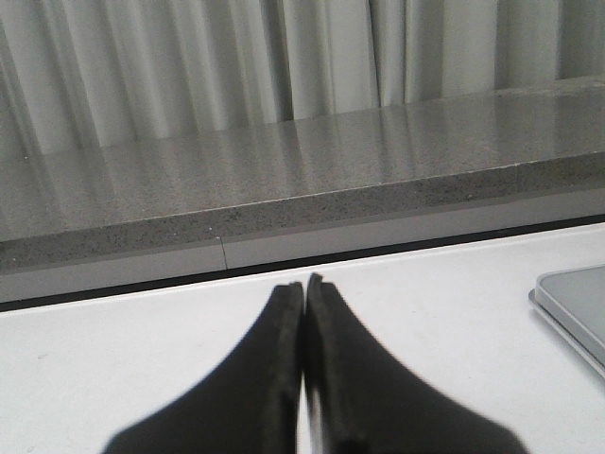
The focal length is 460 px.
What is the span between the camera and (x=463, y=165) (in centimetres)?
58.3

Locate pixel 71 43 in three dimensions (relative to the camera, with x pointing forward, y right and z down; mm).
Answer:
(1068, -529, -372)

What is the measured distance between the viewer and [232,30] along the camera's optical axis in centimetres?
111.9

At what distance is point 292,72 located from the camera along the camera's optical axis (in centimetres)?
111.8

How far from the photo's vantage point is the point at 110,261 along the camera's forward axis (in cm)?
58.3

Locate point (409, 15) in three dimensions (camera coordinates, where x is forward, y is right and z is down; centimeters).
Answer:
(108.5, 24.8, -44.2)

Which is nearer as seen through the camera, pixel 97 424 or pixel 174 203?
pixel 97 424

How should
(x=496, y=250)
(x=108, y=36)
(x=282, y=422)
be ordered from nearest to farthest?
(x=282, y=422), (x=496, y=250), (x=108, y=36)

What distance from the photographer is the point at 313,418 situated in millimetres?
96

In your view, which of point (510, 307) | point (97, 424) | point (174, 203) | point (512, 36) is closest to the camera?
point (97, 424)

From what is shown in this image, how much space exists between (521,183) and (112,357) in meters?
0.50

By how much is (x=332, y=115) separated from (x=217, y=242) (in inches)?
25.38

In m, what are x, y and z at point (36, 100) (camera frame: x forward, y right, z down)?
(1.093, -0.624, -0.246)

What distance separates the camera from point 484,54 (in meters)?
1.14

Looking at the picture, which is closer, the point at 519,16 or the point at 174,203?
the point at 174,203

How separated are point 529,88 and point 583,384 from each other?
35.45 inches

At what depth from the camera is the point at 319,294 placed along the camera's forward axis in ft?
0.37

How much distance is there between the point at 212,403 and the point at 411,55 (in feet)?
3.78

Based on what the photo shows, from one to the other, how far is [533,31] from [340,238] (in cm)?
90.4

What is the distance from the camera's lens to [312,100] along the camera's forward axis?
1163mm

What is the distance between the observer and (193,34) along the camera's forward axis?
3.588ft

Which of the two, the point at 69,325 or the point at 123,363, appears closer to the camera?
the point at 123,363

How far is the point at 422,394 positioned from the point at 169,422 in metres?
0.04
